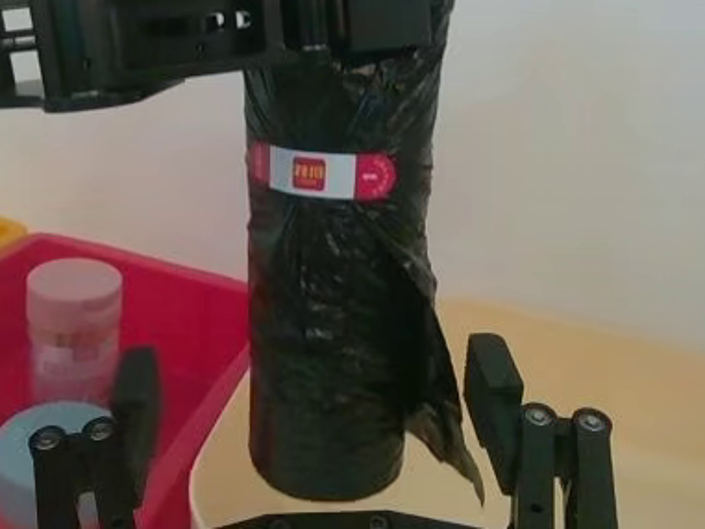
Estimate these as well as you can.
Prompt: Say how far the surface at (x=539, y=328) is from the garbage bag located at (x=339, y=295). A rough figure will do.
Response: 32cm

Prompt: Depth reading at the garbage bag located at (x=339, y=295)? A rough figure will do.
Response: 17cm

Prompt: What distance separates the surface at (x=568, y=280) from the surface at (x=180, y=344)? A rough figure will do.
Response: 26cm

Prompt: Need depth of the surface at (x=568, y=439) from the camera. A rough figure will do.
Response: 15cm

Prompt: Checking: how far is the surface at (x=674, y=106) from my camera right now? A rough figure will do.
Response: 45cm

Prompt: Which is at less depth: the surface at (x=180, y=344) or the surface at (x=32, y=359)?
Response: the surface at (x=32, y=359)

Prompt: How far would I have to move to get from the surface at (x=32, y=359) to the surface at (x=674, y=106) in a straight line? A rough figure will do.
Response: 40cm

